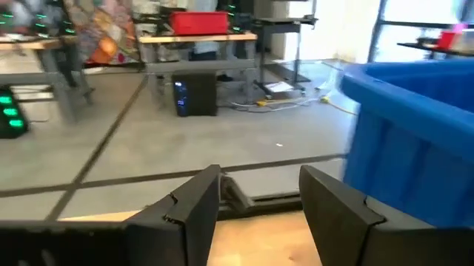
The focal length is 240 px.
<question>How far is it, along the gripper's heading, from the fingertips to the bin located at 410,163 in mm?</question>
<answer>Approx. 35 mm</answer>
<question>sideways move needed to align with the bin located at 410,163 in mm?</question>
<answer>Right by 96 mm</answer>
